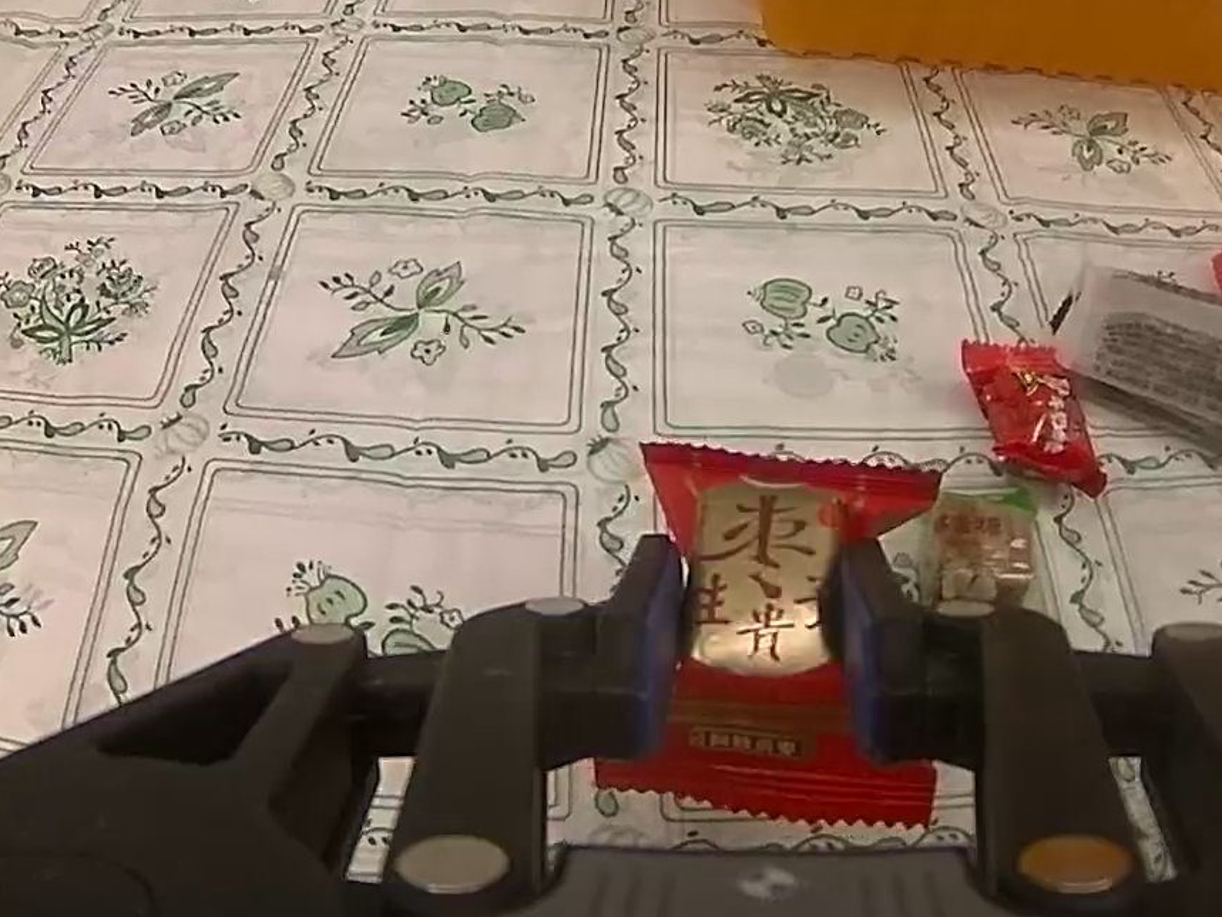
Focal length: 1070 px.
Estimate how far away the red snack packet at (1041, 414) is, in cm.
24.4
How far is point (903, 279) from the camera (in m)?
0.281
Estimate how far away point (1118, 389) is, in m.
0.259
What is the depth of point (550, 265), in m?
0.269
